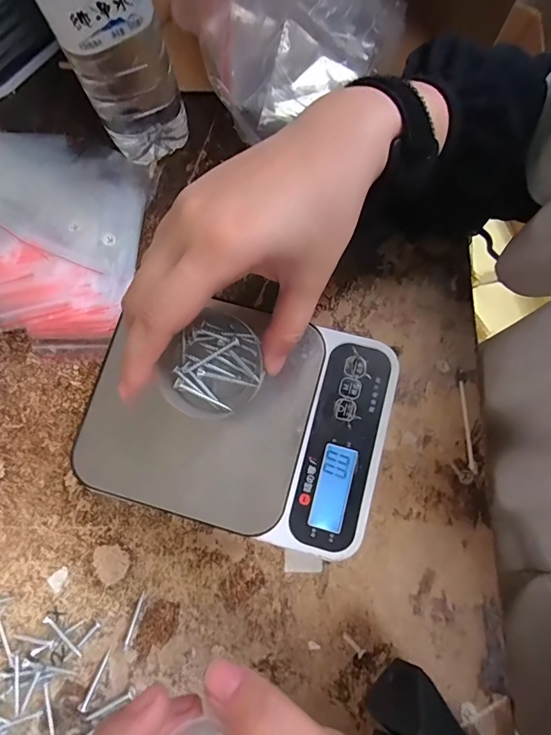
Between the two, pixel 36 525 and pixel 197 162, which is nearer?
pixel 36 525

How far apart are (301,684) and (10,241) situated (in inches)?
14.31

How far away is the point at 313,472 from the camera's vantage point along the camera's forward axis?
0.875 feet

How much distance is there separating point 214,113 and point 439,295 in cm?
23.9

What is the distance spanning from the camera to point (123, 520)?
28.4 cm

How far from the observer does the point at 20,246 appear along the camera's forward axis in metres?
0.303

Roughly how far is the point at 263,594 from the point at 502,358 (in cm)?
22.5

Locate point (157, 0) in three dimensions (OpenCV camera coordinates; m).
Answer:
(-0.096, -0.297, 0.333)

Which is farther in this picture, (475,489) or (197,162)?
(197,162)

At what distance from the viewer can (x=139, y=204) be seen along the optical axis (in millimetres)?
329

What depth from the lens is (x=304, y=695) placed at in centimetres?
25.5

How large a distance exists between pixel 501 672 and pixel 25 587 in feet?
1.029

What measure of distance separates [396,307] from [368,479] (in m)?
0.128

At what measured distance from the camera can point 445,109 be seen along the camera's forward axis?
21.8cm

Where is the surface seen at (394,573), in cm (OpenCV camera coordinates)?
(7.8, 13.6, 27.0)

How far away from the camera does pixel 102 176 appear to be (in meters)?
0.337

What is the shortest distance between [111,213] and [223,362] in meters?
0.185

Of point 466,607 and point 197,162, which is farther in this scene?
point 197,162

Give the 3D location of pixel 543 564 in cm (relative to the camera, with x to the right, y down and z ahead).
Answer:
(18.1, 13.3, 27.7)

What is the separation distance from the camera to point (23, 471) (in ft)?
0.958

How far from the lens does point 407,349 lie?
300mm
